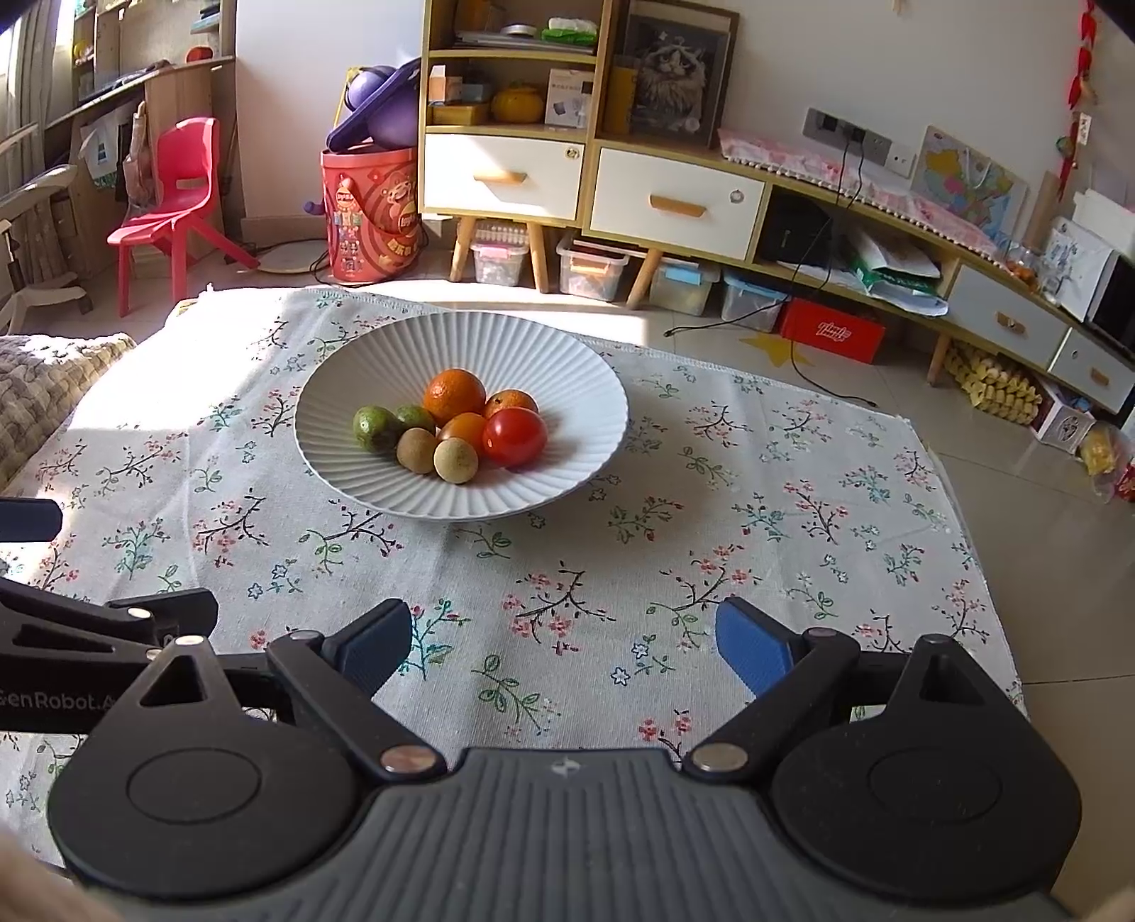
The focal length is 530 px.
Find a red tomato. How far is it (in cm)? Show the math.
Pixel: (515, 437)
Edge pixels: (482, 437), (547, 437)
Size in the image = 547 - 482 = 65 px
True size ≈ 3.7 cm
Distance from the camera = focal length · true size / size in the image = 530 · 3.7 / 65 = 30.2 cm
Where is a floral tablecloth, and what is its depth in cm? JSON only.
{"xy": [709, 511], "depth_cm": 33.5}
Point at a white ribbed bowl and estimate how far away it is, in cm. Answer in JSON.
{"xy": [567, 369], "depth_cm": 36.9}
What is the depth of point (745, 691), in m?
0.243
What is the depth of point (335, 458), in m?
0.283
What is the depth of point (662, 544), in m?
0.310
